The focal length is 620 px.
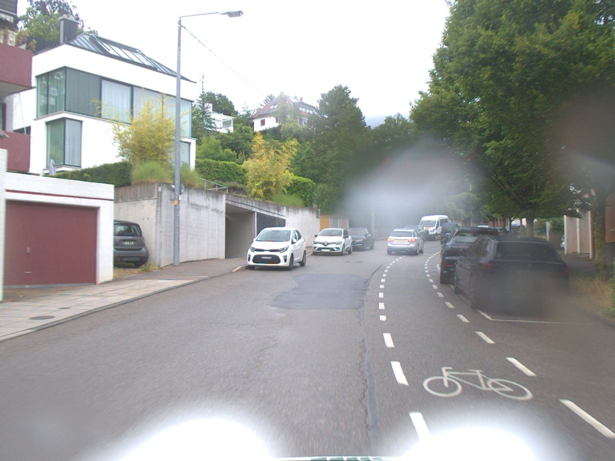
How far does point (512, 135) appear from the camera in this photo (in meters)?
16.5

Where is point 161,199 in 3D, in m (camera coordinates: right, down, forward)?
(-5.05, -1.02, 21.63)

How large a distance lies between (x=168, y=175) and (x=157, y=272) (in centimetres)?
717

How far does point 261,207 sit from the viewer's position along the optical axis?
111 ft

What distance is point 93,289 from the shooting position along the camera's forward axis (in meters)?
15.3

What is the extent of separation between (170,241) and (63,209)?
551 cm

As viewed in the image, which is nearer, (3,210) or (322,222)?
(3,210)

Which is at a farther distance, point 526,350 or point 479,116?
point 479,116

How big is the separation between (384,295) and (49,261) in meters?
8.84

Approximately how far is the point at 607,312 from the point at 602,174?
2.94 metres

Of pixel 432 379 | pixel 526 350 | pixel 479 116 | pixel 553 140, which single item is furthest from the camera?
pixel 479 116

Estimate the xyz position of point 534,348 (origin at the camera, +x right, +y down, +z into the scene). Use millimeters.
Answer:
(3123, 1551, 8451)

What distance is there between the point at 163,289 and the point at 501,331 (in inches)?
327

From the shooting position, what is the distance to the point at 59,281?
1676cm

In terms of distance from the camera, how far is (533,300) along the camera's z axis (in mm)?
11746

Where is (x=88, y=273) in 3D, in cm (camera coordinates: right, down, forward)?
(-608, 113, 1743)

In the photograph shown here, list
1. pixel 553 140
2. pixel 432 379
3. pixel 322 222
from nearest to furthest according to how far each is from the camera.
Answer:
pixel 432 379, pixel 553 140, pixel 322 222

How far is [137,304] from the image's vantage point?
1257 centimetres

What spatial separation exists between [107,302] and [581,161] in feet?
35.5

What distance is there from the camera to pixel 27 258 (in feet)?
53.0

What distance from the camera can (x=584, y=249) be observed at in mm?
29508

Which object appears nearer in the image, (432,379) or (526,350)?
(432,379)

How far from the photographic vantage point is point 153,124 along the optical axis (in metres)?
26.0
